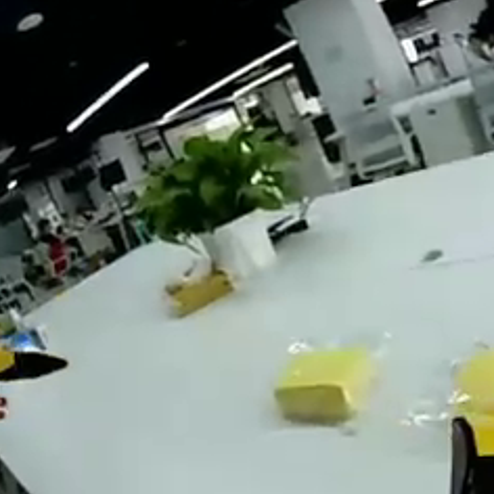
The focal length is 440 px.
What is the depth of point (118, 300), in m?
1.33
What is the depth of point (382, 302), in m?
0.59
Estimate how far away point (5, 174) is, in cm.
573.3
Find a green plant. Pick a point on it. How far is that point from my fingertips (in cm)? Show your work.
Where the fingertips would meet: pixel (255, 411), depth ~ 12.8 cm
Green plant: pixel (231, 176), depth ~ 93.5 cm
Forward = object depth - fingertip depth = 93.5 - 12.8 = 80.7 cm
Right of the fingertips ~ 1.6 cm
Down from the fingertips ~ -17.1 cm
Straight-line distance = sqrt(forward**2 + right**2 + down**2) = sqrt(80.7**2 + 1.6**2 + (-17.1)**2) = 82.5 cm
